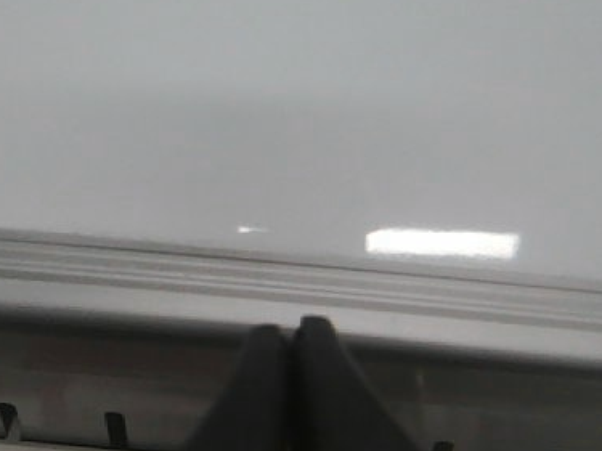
How far into the scene is the rail near (288,273), counting from the camera?

19.4 centimeters

For this image, determine the depth of pixel (153,344).

19.8 centimeters

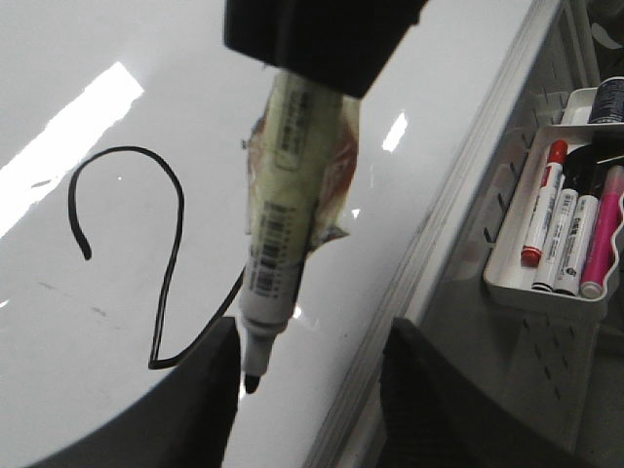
How far into the scene is the marker near (278,253), counting from the camera?

12.1 centimeters

For this image, determine the depth of pixel (461,176).

26.7 centimeters

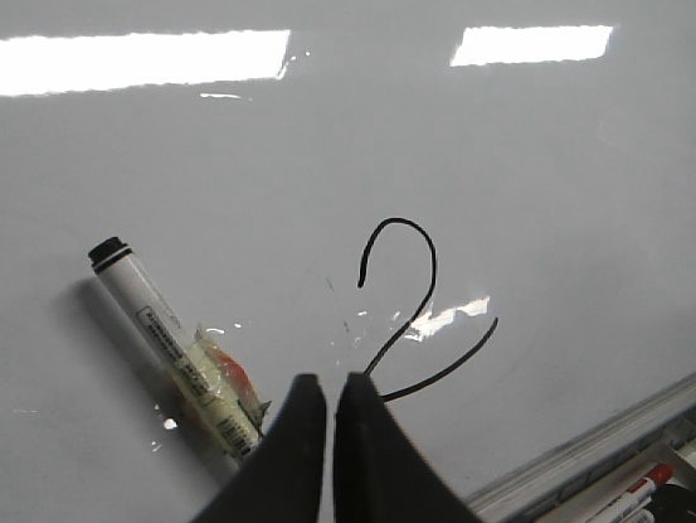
How far into the scene is the marker near (151,324), counting from the camera?

23.7 centimeters

For this image, determine the depth of pixel (472,508).

31.3 centimeters

